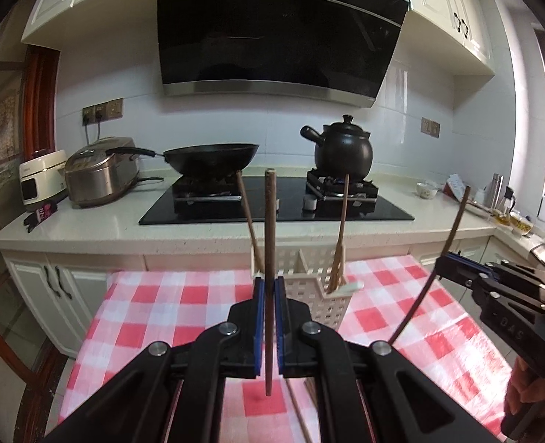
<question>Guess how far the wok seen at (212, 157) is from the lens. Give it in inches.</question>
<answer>22.8</answer>
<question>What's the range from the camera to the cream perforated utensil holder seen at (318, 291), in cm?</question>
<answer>29.1</answer>
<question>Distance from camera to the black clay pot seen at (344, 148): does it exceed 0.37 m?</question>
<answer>yes</answer>
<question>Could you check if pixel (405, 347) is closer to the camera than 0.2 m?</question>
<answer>no</answer>
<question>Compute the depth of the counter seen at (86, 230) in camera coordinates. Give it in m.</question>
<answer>0.456</answer>
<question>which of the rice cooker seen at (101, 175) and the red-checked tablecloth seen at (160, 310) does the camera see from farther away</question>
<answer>rice cooker</answer>
